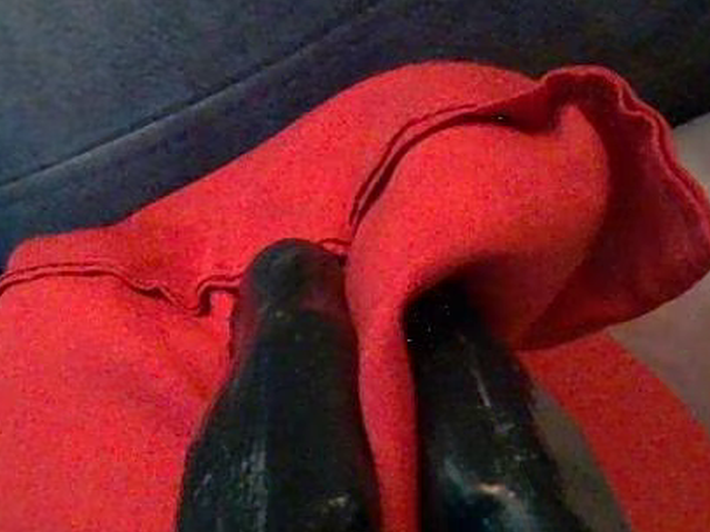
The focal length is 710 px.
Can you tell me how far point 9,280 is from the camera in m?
0.146

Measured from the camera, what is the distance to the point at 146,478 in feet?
0.336

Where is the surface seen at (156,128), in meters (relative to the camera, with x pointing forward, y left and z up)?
(0.173, 0.050, 0.035)

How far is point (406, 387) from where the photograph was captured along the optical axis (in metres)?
0.066

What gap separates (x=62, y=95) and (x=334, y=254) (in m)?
0.125

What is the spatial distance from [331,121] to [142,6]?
6.0cm

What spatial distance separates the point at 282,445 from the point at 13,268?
4.70 inches

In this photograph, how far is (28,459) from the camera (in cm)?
11.4

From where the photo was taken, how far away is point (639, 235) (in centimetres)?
9.1

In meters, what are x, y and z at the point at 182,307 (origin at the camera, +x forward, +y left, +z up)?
(0.124, 0.031, -0.007)

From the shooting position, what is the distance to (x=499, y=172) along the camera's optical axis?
7.9cm

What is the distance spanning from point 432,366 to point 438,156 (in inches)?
1.09

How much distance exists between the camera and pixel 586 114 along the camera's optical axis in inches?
3.44

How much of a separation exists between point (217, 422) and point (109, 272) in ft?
0.260

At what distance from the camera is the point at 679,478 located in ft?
0.401

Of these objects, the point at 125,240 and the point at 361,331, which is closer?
the point at 361,331

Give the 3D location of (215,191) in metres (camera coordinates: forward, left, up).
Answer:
(0.158, 0.032, 0.017)

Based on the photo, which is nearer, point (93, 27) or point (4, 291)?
point (4, 291)

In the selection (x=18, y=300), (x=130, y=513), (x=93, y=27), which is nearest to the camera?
(x=130, y=513)

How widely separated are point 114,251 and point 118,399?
0.140 ft

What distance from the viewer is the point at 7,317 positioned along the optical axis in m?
0.134

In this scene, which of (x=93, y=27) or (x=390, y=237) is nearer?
(x=390, y=237)

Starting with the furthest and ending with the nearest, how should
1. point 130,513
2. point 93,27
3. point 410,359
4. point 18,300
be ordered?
point 93,27 → point 18,300 → point 130,513 → point 410,359
